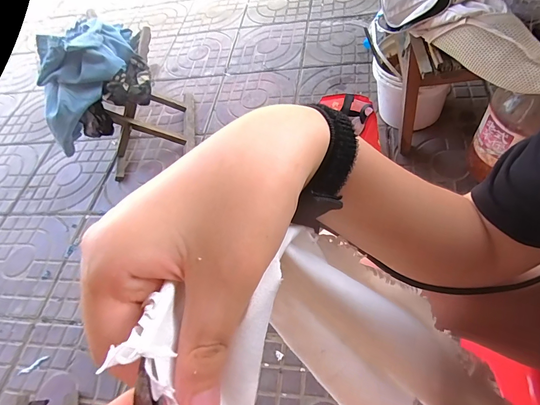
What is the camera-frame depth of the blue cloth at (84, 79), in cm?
81.2
